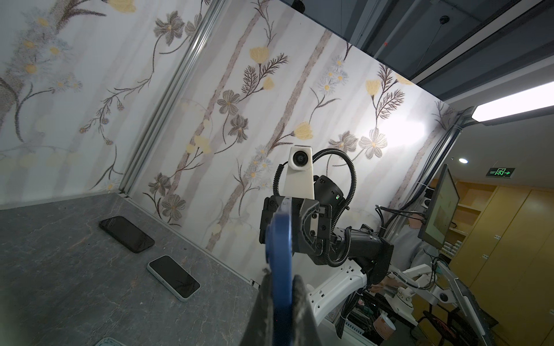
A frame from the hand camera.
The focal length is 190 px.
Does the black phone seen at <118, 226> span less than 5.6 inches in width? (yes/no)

yes

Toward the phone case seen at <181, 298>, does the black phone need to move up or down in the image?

down

